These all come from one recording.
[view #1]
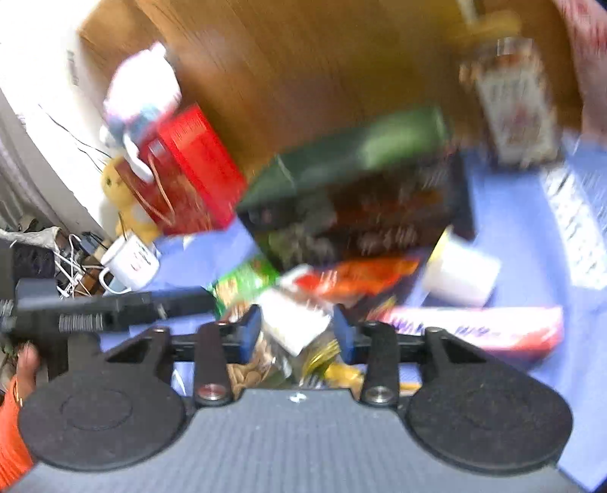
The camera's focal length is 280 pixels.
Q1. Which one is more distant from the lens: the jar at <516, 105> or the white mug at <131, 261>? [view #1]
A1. The white mug

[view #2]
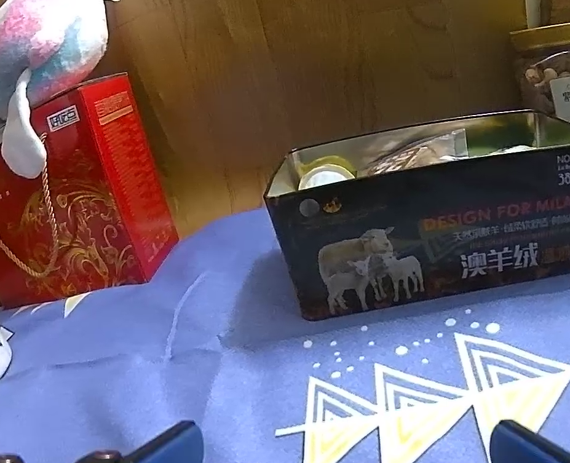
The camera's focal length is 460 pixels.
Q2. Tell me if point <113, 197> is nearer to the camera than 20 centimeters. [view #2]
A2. No

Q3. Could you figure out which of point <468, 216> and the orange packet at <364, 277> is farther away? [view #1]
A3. The orange packet at <364, 277>

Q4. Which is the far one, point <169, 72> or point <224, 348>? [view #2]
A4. Point <169, 72>

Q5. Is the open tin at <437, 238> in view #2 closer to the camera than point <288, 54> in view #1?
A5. Yes

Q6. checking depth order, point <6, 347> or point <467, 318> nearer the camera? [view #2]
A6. Point <467, 318>

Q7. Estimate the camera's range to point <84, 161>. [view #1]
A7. 60.6 centimeters

